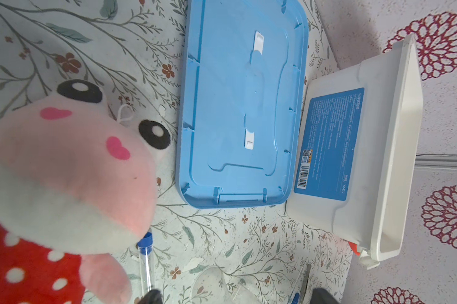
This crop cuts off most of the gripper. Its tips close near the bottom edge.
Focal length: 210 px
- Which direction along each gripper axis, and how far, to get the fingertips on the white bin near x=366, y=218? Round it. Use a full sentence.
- Go 19 centimeters to the right, 10 centimeters down and 19 centimeters forward.
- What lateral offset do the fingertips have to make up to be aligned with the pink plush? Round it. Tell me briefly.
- Should be 10 centimeters to the left.
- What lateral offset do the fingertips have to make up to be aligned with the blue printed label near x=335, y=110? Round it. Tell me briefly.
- Should be 18 centimeters to the right.
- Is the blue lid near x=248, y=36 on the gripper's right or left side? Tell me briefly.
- Confirmed: right.
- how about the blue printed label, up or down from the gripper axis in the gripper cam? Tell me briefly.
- It's up.
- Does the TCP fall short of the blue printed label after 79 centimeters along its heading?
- no
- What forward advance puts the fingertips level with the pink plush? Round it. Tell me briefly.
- Looks like 5 centimeters.
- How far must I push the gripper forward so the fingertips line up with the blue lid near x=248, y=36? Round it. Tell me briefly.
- Close to 30 centimeters.
